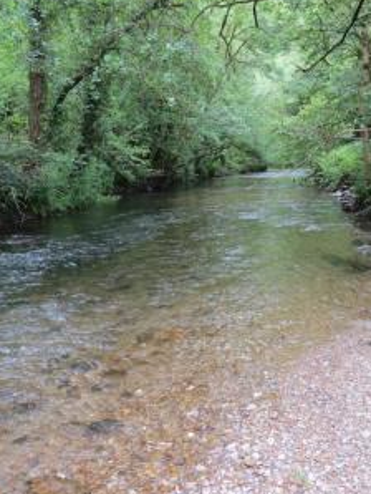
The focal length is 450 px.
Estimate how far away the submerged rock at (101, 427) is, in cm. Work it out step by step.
Opposite edges: (87, 430), (120, 422)
True size ≈ 27.1 cm
Size in pixels = sqrt((120 - 87)^2 + (430 - 422)^2) = 34 px
Depth = focal length * true size / size in pixels = 450 * 27.1 / 34 = 358.7 cm
